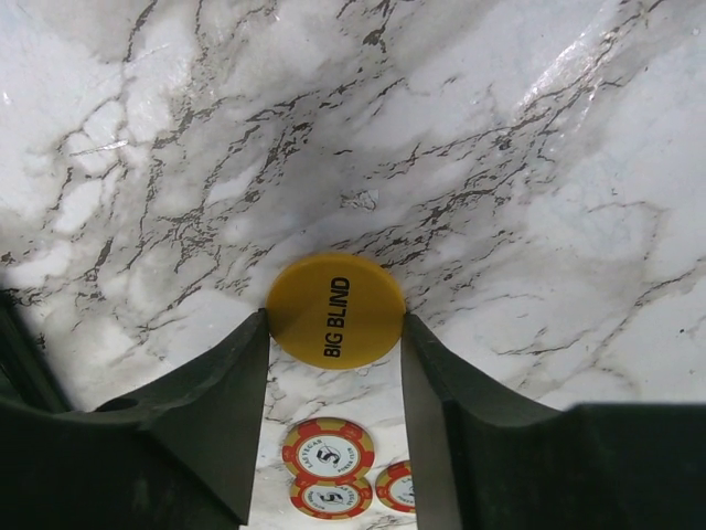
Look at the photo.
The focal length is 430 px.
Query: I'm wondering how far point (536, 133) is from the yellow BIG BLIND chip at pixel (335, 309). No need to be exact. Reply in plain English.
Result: That's roughly 8 cm.
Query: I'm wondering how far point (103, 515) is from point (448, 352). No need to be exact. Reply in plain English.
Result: That's roughly 8 cm.
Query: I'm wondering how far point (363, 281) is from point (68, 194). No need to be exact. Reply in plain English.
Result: That's roughly 9 cm.
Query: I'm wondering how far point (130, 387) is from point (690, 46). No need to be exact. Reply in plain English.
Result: That's roughly 21 cm.
